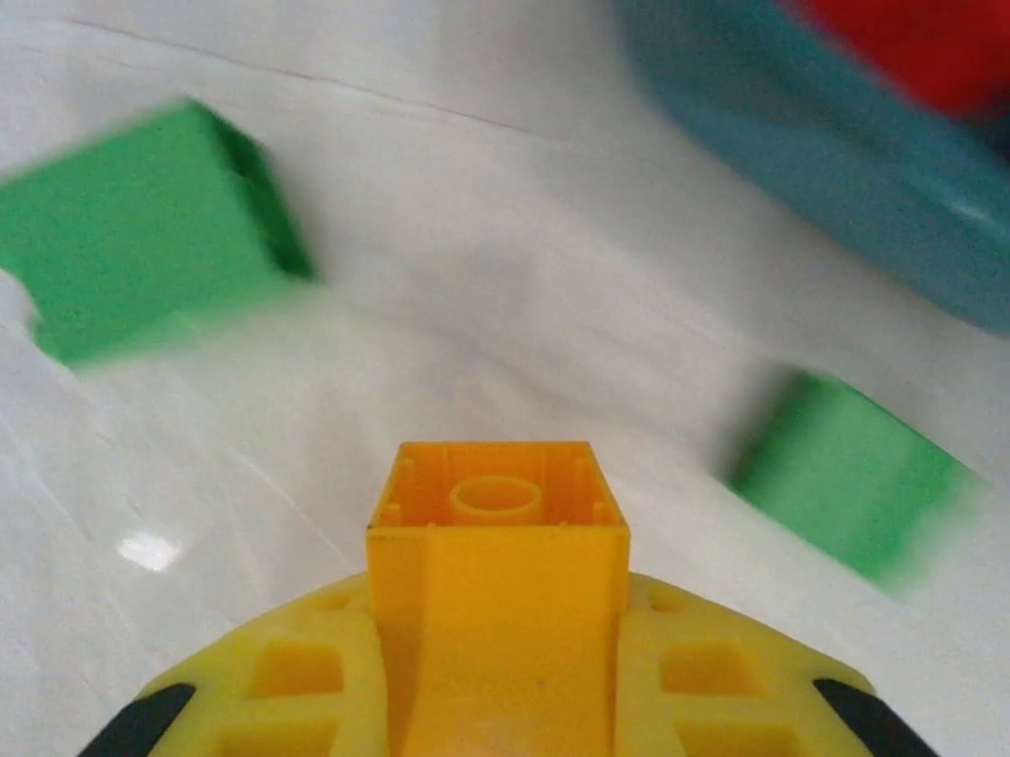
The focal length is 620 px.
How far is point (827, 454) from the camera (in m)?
0.126
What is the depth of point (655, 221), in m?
0.133
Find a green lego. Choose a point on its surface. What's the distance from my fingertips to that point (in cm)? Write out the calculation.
Where the fingertips would meet: pixel (501, 614), depth: about 9.3 cm
Green lego: pixel (155, 227), depth: about 9.8 cm
Forward = object depth - fingertip depth = 9.8 - 9.3 = 0.5 cm
Right of the fingertips: about -5.5 cm
Down from the fingertips: about -6.0 cm
Total distance = sqrt(forward^2 + right^2 + down^2) = sqrt(0.5^2 + (-5.5)^2 + (-6.0)^2) = 8.2 cm
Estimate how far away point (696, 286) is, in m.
0.135
